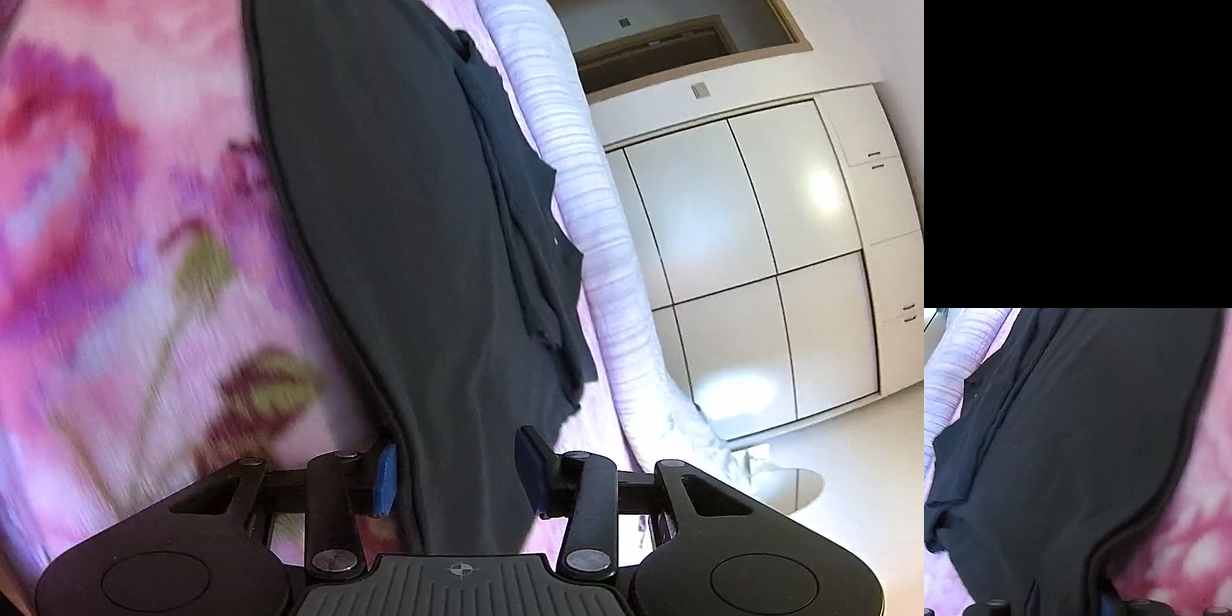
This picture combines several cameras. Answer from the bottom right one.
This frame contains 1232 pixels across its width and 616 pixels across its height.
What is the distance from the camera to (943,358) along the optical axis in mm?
811

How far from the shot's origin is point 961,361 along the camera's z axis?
819 mm

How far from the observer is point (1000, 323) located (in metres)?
0.87

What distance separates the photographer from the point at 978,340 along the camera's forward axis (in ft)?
2.76

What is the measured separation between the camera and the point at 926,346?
1.87 m
